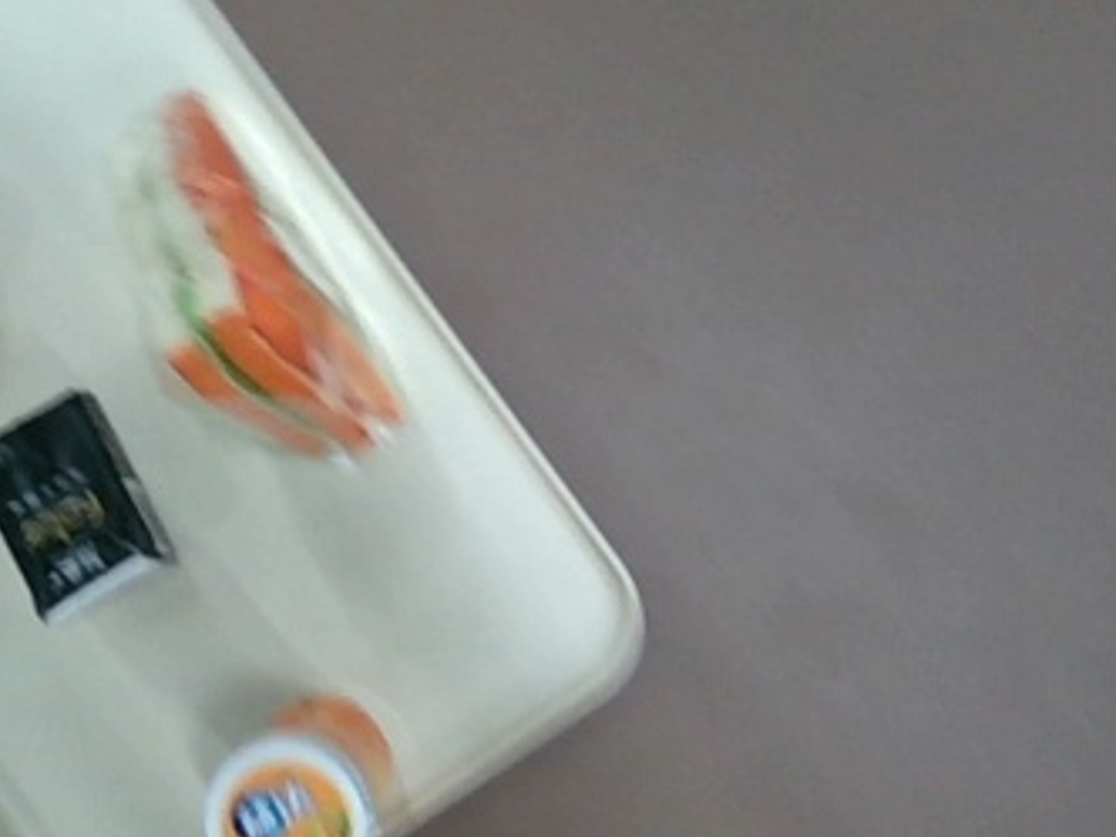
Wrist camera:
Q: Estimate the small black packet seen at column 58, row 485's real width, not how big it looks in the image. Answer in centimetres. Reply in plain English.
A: The small black packet seen at column 58, row 485 has a width of 5.5 cm.
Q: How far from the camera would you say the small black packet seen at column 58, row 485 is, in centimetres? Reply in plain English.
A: From the lens, the small black packet seen at column 58, row 485 is about 48.3 cm away.
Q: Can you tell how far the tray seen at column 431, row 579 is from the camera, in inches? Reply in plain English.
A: The distance from the camera to the tray seen at column 431, row 579 is 19.5 in.
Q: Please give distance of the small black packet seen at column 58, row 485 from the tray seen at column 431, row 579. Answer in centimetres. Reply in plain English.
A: The small black packet seen at column 58, row 485 and the tray seen at column 431, row 579 are 14.5 cm apart.
